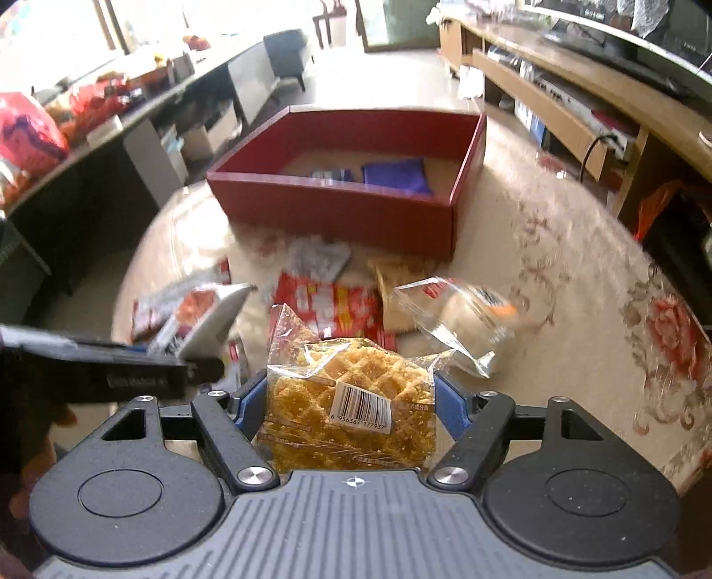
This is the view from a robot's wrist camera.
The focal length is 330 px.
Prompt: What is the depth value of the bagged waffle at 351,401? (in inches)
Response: 4.6 inches

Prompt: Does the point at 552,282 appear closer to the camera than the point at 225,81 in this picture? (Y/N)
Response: Y

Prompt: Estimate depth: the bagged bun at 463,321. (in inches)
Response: 7.0 inches

